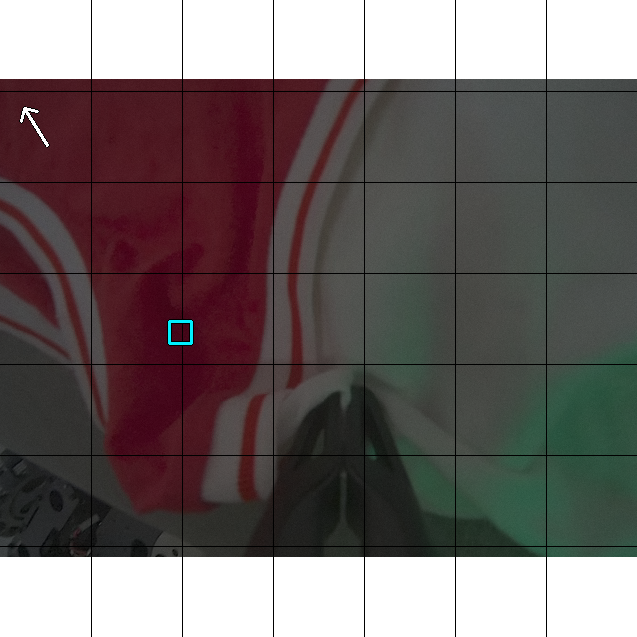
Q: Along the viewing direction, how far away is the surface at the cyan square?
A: Around 5.3 inches
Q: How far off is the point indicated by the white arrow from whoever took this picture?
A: Around 6.4 inches
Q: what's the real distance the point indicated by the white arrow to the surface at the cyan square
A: Around 4.1 inches
